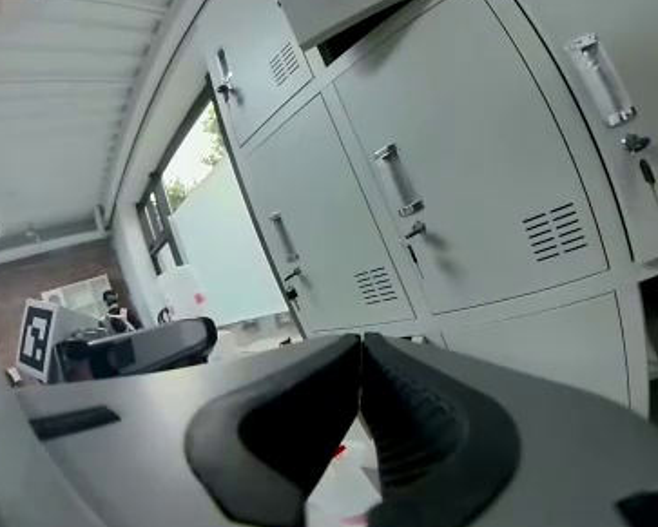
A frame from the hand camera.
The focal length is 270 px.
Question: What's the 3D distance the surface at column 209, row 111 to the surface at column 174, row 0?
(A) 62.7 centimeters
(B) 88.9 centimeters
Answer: (B) 88.9 centimeters

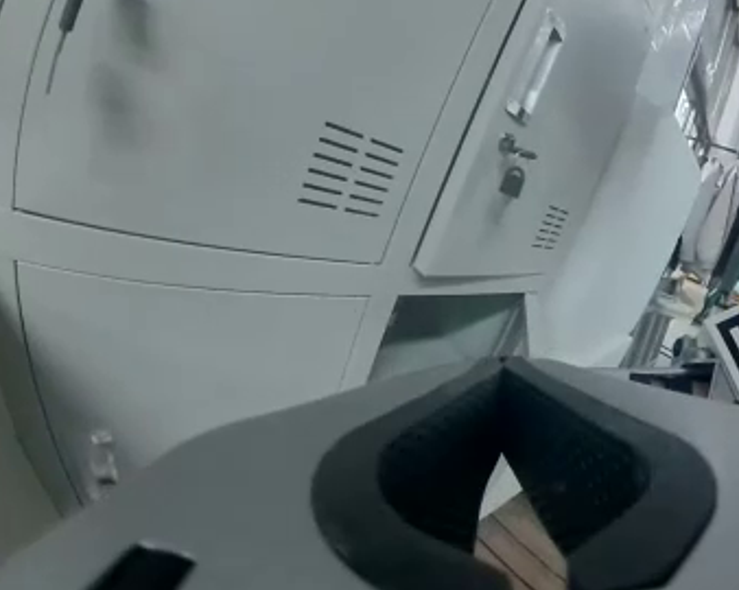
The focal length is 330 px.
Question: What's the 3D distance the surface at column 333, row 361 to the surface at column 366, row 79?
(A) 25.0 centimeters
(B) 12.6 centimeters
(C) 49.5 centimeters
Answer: (A) 25.0 centimeters

